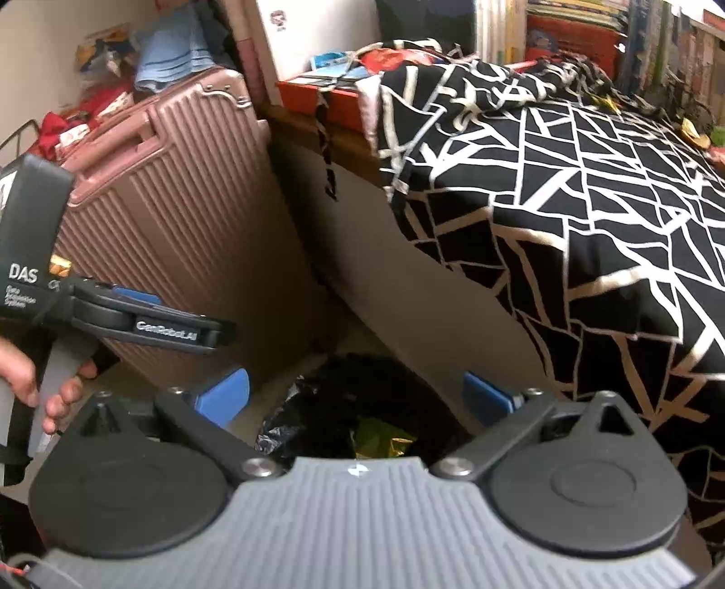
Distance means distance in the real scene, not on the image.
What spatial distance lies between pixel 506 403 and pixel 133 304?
0.169 m

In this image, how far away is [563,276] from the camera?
22.0 cm

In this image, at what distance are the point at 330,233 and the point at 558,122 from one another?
470mm

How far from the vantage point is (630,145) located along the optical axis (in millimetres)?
298

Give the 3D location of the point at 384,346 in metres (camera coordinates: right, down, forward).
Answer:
(0.067, 0.143, 0.861)

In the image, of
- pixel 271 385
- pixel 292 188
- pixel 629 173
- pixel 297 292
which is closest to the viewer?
pixel 629 173

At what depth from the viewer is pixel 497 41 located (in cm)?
48.7

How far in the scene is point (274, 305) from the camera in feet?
2.442

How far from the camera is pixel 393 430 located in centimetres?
51.3

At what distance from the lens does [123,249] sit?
46.9 centimetres

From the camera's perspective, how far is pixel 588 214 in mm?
230

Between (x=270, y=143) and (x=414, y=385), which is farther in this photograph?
(x=270, y=143)

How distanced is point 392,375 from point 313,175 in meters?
0.356

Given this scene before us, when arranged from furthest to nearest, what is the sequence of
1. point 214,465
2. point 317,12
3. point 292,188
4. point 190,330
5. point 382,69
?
point 292,188 → point 317,12 → point 382,69 → point 190,330 → point 214,465

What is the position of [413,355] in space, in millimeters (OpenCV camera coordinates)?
(119, 140, 715)

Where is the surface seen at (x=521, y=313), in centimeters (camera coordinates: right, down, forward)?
(15.1, 2.1, 28.7)

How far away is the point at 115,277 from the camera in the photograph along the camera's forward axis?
1.591 feet

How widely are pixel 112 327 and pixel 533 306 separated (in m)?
0.304

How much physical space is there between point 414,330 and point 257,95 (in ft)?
1.810

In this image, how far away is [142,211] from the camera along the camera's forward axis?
45.7cm

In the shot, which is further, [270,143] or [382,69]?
[270,143]

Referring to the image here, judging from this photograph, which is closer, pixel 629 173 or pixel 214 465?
pixel 214 465

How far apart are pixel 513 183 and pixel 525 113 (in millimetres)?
194
